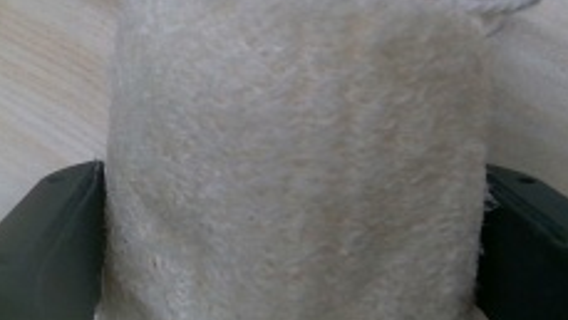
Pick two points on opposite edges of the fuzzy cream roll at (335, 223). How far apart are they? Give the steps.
Physical size ≈ 5.3 cm
Endpoints: (109, 214), (476, 230)
Apparent size = √((476 - 109)² + (230 - 214)²) = 367 px
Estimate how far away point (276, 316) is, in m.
0.071
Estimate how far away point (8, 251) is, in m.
0.070
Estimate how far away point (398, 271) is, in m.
0.073
